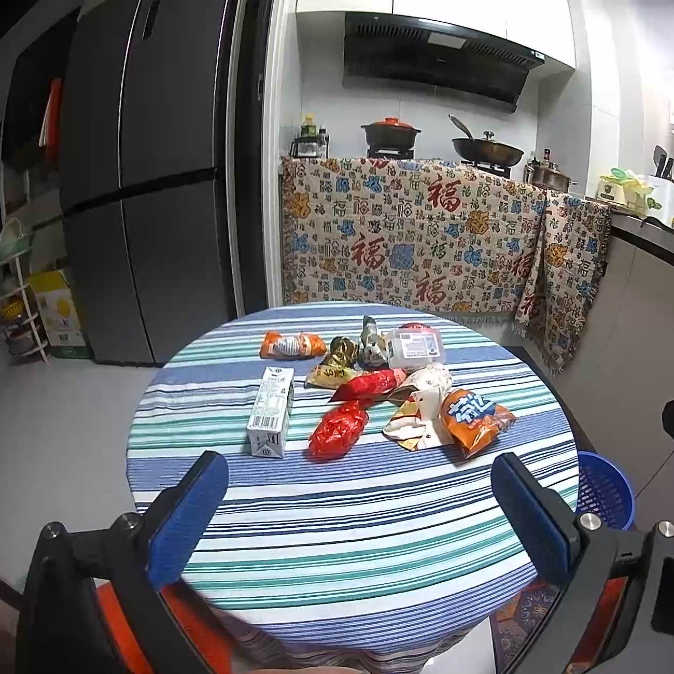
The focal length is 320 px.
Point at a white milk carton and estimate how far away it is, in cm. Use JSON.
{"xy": [271, 412], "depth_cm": 34.6}
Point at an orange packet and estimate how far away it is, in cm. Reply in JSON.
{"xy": [294, 344], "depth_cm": 51.2}
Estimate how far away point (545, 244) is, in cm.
98.6
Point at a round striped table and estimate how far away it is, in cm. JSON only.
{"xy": [364, 524], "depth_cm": 28.2}
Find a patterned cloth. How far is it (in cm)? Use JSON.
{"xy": [426, 243], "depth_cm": 105.5}
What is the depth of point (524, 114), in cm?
118.6
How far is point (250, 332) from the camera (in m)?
0.595
